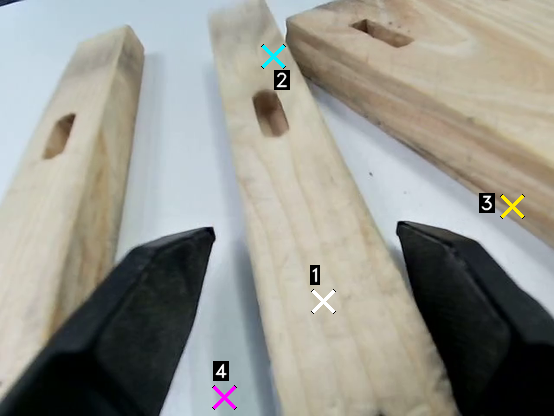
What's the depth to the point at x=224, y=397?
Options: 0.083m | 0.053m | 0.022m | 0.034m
0.083m

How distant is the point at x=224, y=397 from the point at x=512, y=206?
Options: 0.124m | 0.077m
0.124m

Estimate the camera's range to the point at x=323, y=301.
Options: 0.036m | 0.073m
0.073m

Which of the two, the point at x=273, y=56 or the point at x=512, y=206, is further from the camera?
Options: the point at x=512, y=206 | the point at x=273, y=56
the point at x=273, y=56

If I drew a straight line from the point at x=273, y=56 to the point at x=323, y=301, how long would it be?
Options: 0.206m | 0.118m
0.118m

